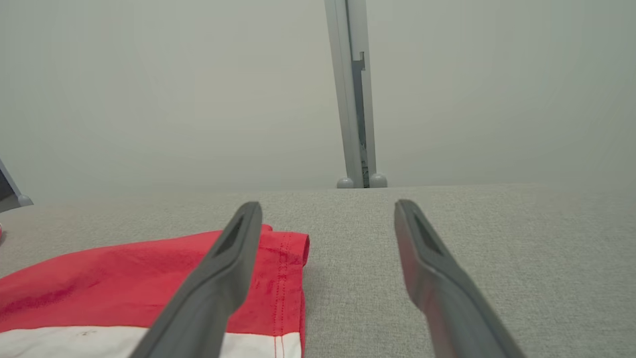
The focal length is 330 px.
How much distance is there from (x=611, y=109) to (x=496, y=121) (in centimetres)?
20.2

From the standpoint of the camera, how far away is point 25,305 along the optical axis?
25.1 cm

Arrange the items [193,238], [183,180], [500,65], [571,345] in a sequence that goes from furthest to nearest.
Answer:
1. [183,180]
2. [500,65]
3. [193,238]
4. [571,345]

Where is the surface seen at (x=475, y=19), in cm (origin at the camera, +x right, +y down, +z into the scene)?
(28.0, -28.3, 56.1)

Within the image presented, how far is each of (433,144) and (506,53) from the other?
21.7 cm

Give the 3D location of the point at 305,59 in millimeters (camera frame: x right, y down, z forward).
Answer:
(-24, -237, 641)

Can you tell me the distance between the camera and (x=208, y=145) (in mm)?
767

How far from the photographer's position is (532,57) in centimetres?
57.3

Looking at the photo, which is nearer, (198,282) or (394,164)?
(198,282)

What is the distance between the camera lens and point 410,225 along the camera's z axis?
0.09 meters

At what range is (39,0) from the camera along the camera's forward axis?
25.88 inches

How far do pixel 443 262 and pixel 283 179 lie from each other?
0.71 metres

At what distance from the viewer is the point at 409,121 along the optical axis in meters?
0.68

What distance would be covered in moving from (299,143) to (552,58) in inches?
20.03

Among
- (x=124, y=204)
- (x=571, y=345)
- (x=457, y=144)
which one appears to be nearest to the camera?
(x=571, y=345)

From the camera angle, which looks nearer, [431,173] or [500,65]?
[500,65]

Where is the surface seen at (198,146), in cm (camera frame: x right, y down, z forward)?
(-28.1, -7.6, 77.3)

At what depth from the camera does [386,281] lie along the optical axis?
0.909ft

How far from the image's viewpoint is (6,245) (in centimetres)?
43.0

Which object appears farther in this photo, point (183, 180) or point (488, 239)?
point (183, 180)

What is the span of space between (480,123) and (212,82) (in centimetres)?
56.0

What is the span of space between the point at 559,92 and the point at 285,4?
21.18 inches

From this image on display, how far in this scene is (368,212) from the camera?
380mm
